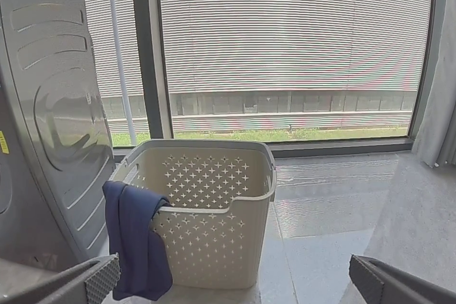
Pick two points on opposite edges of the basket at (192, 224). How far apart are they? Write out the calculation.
Real size ≈ 41.0 cm
Edge pixels: (190, 286), (195, 140)
Size in the image = √((195 − 190)² + (286 − 140)²) = 146 px
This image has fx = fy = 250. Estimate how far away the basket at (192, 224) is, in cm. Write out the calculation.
Depth = focal length × real size / size in the image = 250 × 41.0 / 146 = 70.2 cm
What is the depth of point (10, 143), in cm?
42.7
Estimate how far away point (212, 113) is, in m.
1.26
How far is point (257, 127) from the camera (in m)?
1.30
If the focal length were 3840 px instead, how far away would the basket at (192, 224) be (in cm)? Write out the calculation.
Depth = focal length × real size / size in the image = 3840 × 41.0 / 146 = 1078.4 cm
